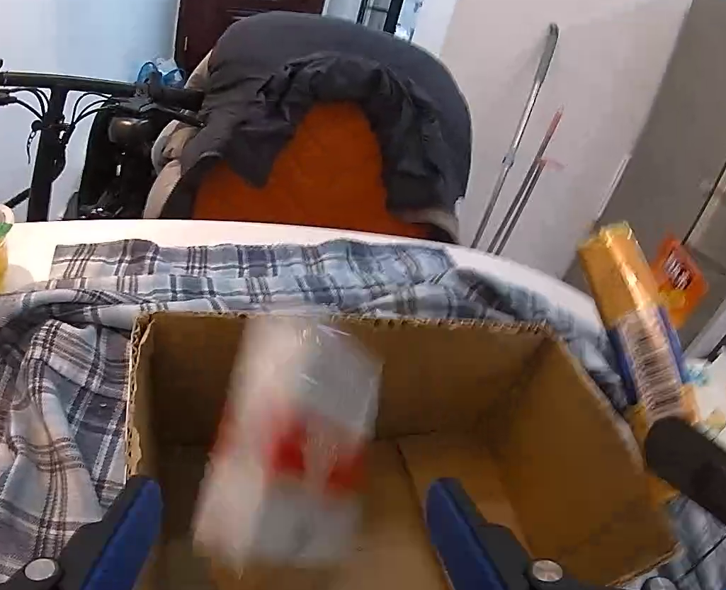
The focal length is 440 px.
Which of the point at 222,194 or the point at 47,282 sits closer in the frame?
the point at 47,282

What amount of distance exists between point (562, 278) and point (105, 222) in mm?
1990

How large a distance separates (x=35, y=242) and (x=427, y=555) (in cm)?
38.4

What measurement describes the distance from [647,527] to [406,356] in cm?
14.2

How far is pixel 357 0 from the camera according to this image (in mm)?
2553

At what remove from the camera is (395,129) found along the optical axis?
2.003 ft

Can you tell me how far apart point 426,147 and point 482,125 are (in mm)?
924

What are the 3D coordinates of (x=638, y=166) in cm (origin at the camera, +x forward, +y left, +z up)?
(150.7, -116.3, 57.7)

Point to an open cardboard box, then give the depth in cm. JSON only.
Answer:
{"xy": [564, 434], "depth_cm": 20.2}

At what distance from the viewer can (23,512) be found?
14.0 cm

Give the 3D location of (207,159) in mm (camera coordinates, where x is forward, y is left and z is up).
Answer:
(516, 190, 179)

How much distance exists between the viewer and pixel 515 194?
152.8 centimetres

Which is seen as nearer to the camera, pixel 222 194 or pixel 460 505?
pixel 460 505

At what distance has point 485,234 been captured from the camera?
5.208ft

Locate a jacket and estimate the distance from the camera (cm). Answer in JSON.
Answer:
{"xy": [331, 122], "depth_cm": 59.7}

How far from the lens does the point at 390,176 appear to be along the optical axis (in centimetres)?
64.6

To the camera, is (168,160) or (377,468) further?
(168,160)

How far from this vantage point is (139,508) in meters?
0.076

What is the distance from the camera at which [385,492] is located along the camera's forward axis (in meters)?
0.213
